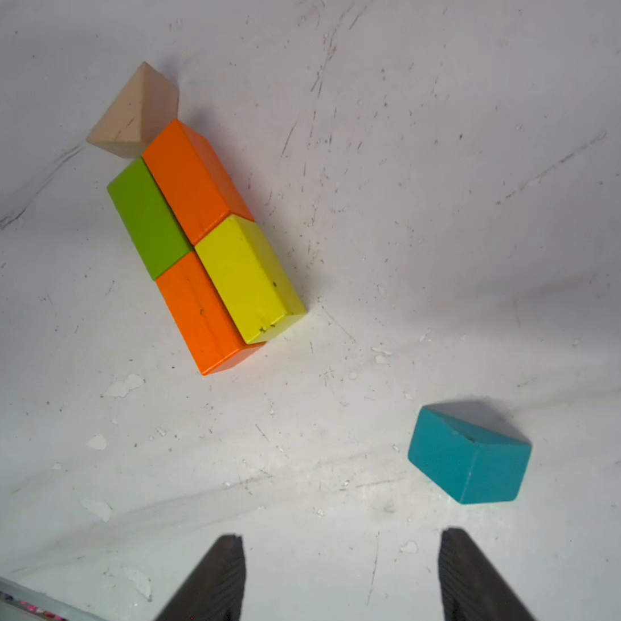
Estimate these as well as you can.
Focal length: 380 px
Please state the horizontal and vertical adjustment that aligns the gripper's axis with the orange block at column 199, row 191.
Left by 0.078 meters and up by 0.059 meters
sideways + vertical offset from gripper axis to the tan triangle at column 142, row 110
Left by 0.114 meters and up by 0.097 meters
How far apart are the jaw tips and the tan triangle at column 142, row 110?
0.237 meters
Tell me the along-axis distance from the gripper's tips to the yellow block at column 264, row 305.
0.124 meters
